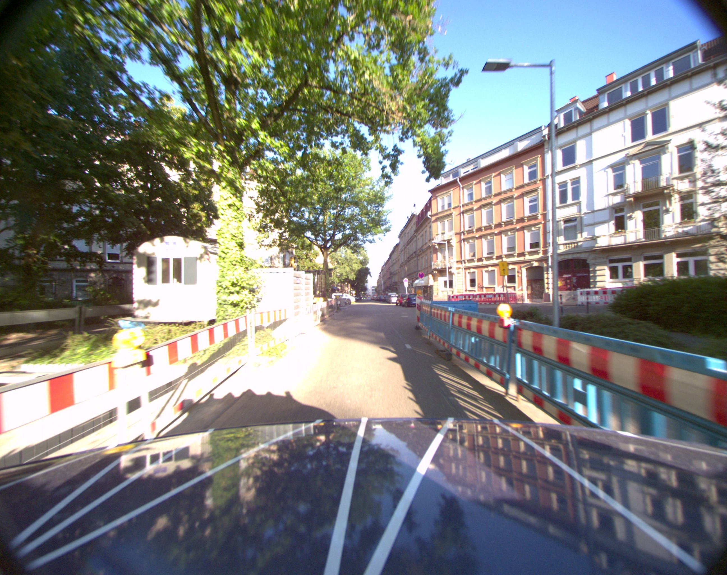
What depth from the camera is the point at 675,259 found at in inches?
696

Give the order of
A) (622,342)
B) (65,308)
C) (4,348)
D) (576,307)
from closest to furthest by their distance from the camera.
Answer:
(622,342)
(4,348)
(65,308)
(576,307)

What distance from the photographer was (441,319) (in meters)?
6.29

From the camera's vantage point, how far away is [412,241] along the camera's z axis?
49.3 m

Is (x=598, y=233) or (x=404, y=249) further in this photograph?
(x=404, y=249)

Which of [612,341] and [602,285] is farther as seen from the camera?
[602,285]

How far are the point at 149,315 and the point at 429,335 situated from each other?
317 inches

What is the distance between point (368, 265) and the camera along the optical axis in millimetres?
62393

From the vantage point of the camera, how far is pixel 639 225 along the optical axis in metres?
18.9

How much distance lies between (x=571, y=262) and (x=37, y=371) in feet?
99.7

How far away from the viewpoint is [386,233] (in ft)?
78.4

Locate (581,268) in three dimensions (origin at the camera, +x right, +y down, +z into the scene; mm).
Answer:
(22616, -2281, 26728)

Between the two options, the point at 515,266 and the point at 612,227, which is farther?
the point at 515,266

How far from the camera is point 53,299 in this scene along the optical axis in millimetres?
11145

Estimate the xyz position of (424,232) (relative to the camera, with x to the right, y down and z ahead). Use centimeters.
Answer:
(922, -900, 3954)

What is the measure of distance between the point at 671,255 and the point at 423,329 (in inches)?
846

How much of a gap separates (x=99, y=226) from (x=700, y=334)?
26902 millimetres

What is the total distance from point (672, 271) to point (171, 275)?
29227 millimetres

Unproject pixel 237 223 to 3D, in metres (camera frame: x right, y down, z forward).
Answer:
(-2.96, -1.56, 5.96)

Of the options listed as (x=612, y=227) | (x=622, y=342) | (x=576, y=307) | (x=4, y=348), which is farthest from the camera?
(x=612, y=227)

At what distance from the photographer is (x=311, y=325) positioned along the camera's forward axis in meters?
10.3

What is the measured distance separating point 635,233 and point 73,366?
30.0m

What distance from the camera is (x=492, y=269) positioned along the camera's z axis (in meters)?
28.0
